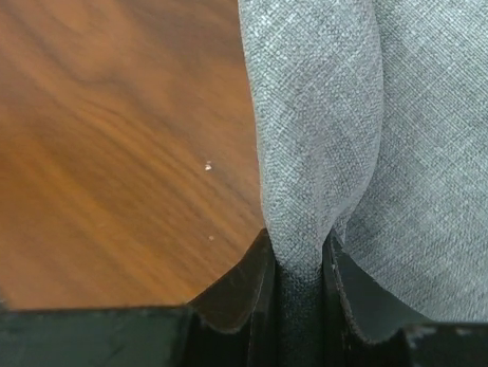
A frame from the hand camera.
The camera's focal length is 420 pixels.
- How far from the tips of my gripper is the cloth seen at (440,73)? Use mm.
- Measured at the fingertips, my distance to the cloth seen at (440,73) is 72 mm.
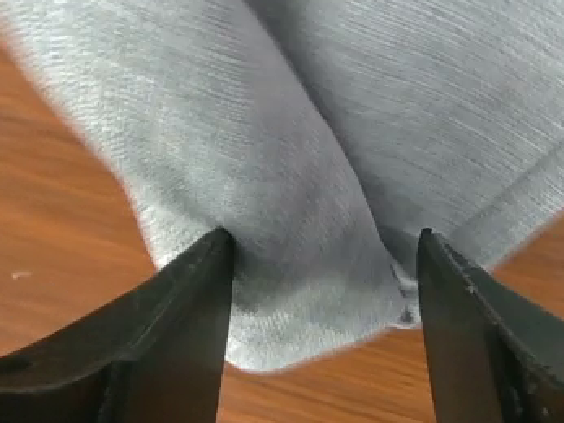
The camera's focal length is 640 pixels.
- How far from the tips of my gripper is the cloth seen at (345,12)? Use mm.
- Measured at the fingertips, my distance to the cloth seen at (345,12) is 54 mm.
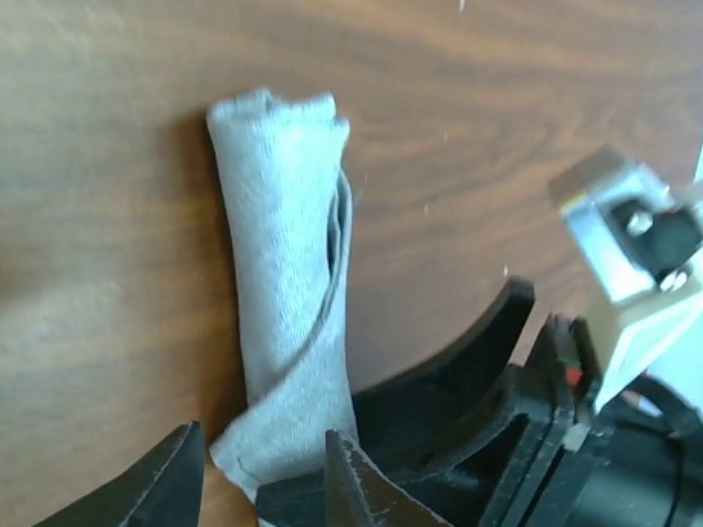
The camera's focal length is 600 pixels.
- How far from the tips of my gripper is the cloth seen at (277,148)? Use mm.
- Measured at the fingertips, my distance to the cloth seen at (277,148) is 98 mm.
